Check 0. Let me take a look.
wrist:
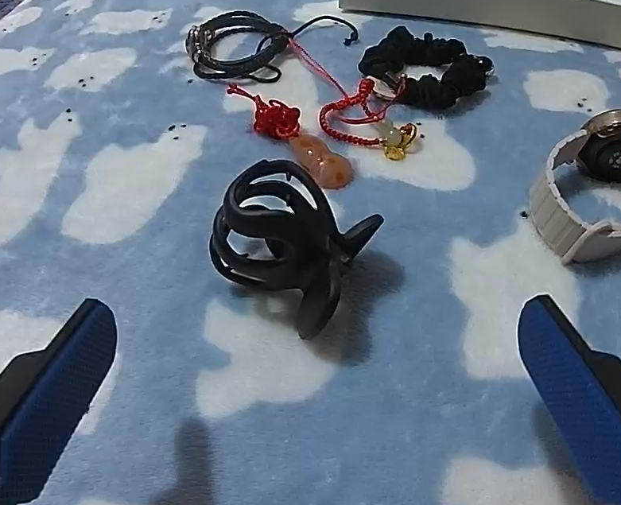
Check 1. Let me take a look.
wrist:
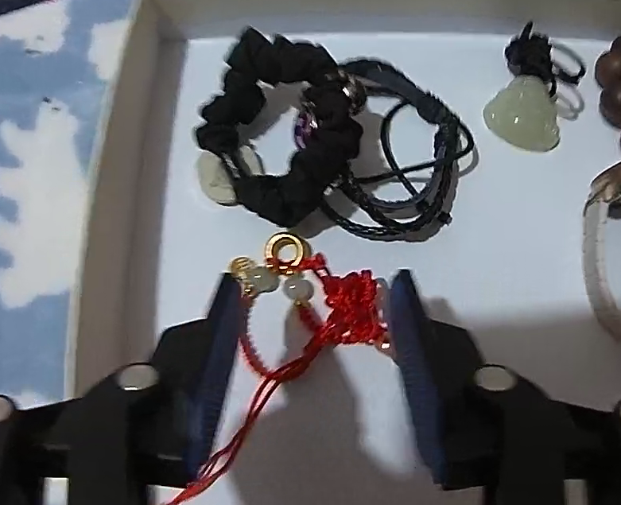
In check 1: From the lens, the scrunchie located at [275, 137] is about 18.5 cm away.
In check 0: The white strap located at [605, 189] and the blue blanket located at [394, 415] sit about 14.4 cm from each other.
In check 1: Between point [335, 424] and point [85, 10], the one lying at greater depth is point [85, 10].
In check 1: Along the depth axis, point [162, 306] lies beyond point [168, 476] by 9.1 cm.
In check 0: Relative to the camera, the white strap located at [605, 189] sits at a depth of 19.6 cm.
